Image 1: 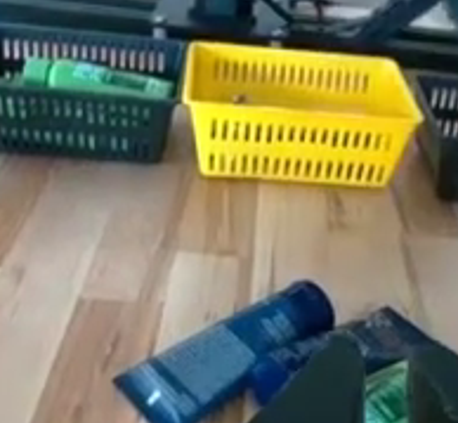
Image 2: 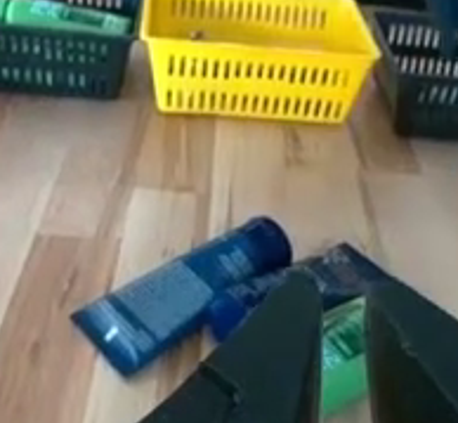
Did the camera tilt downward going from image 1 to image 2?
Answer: Yes.
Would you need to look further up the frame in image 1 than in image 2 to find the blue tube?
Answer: No.
